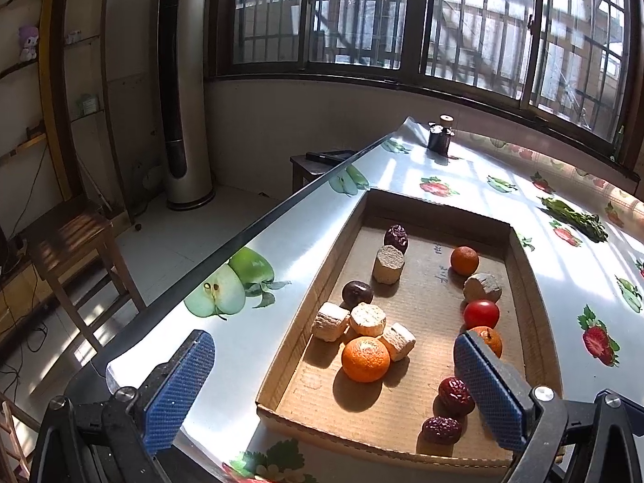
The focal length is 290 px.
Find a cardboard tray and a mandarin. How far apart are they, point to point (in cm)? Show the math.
Cardboard tray: at (306, 399), depth ≈ 17.1 cm
Mandarin: at (365, 357), depth ≈ 17.3 cm
Difference across the image ≈ 4.9 cm
Depth difference = 17.3 - 17.1 = 0.2 cm
Distance = sqrt(difference across the image^2 + depth difference^2) = sqrt(4.9^2 + 0.2^2) = 4.9 cm
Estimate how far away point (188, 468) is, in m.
0.104
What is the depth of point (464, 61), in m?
1.080
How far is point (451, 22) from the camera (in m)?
0.984
